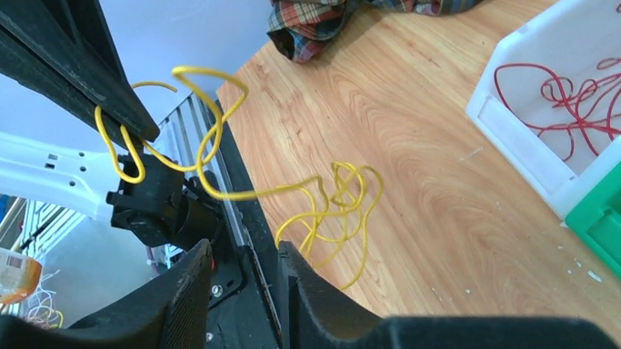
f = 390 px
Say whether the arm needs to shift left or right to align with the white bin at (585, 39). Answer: For the white bin, it's right.
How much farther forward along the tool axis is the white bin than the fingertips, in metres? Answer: Estimated 0.196m.
